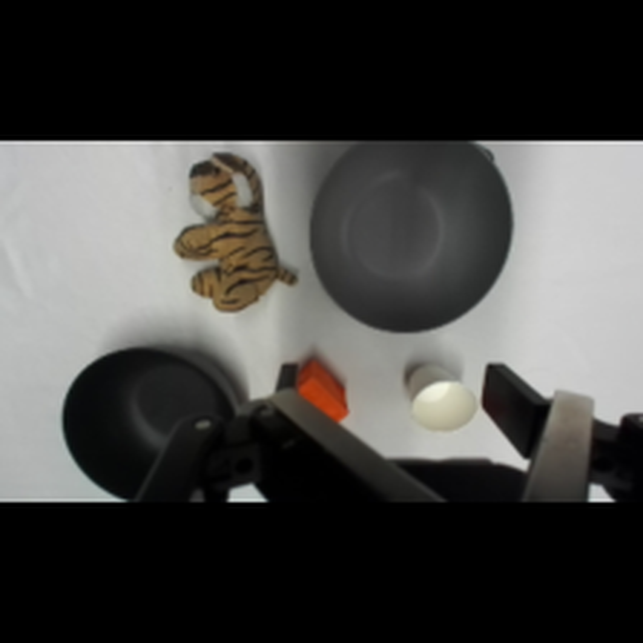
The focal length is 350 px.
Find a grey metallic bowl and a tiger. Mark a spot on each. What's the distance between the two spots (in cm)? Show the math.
Grey metallic bowl: at (411, 233), depth: about 35.7 cm
Tiger: at (231, 242), depth: about 30.4 cm
Offset in the image plane: about 17.3 cm
Depth offset = 35.7 - 30.4 = 5.3 cm
Distance = sqrt(offset in the image plane^2 + depth offset^2) = sqrt(17.3^2 + 5.3^2) = 18.1 cm
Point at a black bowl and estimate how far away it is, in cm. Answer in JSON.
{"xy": [142, 420], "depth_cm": 40.2}
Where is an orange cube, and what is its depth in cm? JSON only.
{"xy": [320, 388], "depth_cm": 34.8}
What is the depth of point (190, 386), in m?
0.395
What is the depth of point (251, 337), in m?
0.386
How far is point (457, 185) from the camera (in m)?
0.335
